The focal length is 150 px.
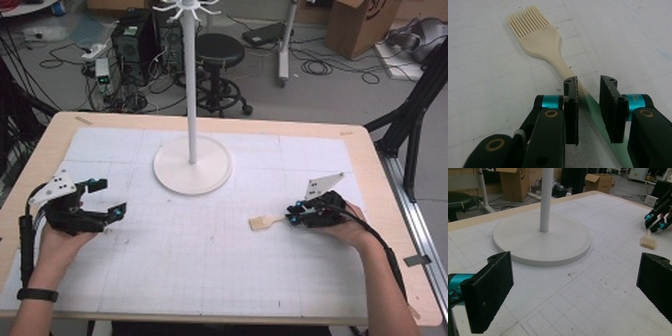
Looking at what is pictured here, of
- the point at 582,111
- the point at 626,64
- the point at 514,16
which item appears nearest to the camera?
the point at 582,111

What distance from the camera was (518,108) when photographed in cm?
10.8

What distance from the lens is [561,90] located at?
111mm

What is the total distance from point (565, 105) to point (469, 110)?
76mm

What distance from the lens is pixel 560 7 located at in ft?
0.48

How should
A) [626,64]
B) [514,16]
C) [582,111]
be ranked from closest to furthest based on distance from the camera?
1. [582,111]
2. [626,64]
3. [514,16]

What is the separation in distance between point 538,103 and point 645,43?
110mm

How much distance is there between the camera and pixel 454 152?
9.9cm

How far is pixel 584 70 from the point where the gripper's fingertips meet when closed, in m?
0.02

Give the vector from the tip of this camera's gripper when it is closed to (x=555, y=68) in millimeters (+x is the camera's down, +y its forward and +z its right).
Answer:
(-18, 7, -22)

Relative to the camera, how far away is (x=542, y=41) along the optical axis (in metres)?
0.13

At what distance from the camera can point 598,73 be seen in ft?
0.38

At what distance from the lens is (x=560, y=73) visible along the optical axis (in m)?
0.12

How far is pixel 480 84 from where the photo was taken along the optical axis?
11.6 centimetres

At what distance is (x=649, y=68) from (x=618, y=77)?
0.090 feet

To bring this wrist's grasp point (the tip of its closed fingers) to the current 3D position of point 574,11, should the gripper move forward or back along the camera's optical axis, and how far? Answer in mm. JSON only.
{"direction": "forward", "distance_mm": 32}

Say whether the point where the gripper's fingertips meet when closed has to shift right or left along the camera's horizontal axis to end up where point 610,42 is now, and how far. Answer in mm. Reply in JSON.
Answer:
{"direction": "right", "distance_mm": 25}

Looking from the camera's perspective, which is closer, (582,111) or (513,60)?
(582,111)

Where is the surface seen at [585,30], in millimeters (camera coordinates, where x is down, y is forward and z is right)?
(-48, 134, 23)

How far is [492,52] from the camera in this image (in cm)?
12.8

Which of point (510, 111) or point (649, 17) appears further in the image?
point (649, 17)

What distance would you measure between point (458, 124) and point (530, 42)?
0.08m

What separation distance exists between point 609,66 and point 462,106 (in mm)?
110

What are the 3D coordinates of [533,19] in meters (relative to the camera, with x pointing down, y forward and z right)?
(-0.058, 0.138, -0.024)

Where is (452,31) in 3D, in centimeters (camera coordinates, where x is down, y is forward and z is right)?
(-4.5, 13.8, -9.2)

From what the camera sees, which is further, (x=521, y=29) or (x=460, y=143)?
(x=521, y=29)

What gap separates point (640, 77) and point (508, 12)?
0.431 feet
